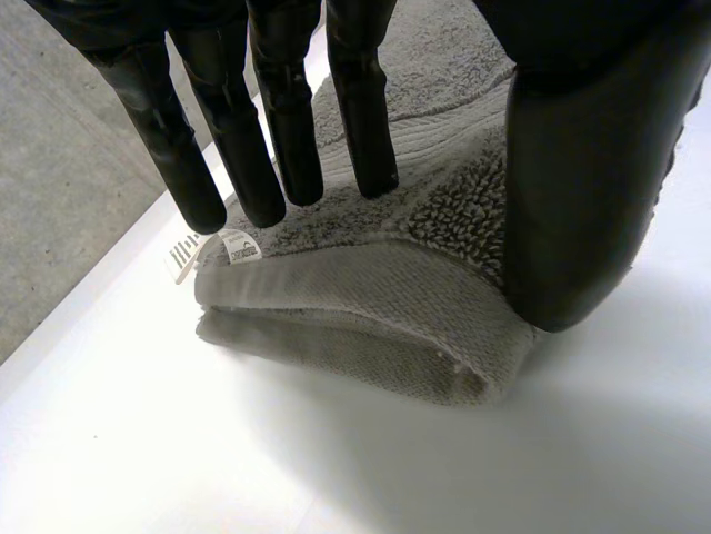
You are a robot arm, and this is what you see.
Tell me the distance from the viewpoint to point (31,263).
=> The distance from the camera to point (31,263) is 51.6 cm.
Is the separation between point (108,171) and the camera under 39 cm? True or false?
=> false
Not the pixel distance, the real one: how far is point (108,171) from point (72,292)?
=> The vector from point (108,171) to point (72,292) has a length of 16.0 cm.
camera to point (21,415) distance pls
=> Measured from the camera, point (21,415) is 39.5 cm away.
